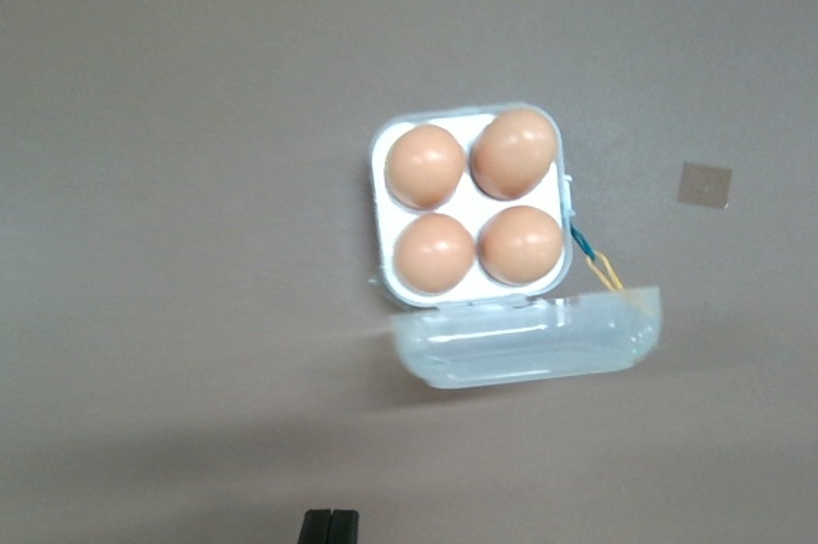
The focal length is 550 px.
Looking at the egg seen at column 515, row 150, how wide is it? 1.8 inches.
